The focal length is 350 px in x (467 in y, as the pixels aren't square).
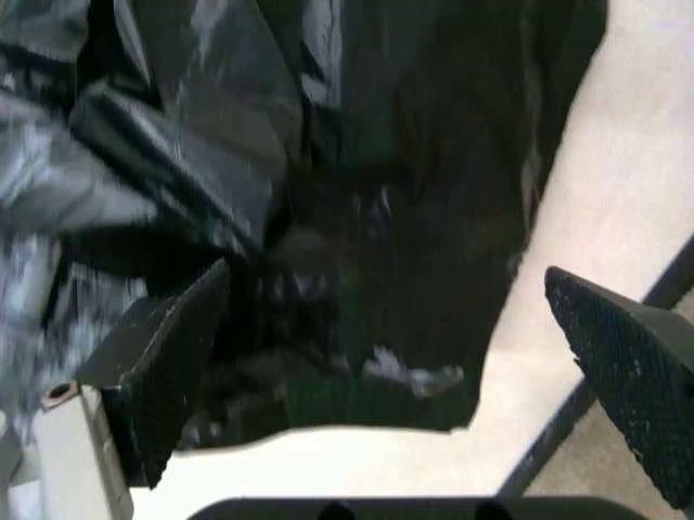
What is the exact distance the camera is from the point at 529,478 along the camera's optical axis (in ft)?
2.084

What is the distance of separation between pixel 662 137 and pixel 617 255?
11.0cm

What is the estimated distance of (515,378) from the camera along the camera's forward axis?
0.482m

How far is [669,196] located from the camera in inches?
14.32

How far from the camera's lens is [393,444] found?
1.679 feet

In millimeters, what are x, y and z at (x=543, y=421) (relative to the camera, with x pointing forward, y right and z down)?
(560, 329, 196)

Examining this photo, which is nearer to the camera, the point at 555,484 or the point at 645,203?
the point at 645,203

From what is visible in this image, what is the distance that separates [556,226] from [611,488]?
368 millimetres

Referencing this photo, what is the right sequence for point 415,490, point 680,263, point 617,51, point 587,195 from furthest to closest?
point 415,490 → point 680,263 → point 587,195 → point 617,51

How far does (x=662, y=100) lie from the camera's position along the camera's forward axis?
30.3 cm

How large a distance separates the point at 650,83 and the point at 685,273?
0.242 m

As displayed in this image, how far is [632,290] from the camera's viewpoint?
43.3cm

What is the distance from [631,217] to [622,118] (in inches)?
4.18

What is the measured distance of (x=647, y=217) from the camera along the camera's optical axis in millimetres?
373

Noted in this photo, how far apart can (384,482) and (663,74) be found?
0.517 m

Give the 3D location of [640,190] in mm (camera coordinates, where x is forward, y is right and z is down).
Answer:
(352, 306, -54)

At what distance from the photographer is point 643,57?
28.1 cm

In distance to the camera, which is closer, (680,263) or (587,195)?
(587,195)

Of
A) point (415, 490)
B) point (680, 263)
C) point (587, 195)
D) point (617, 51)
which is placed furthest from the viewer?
point (415, 490)

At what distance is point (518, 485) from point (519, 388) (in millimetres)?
238

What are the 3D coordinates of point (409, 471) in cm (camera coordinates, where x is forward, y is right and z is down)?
(56.1, 11.0, 25.5)

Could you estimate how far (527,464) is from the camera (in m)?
0.615
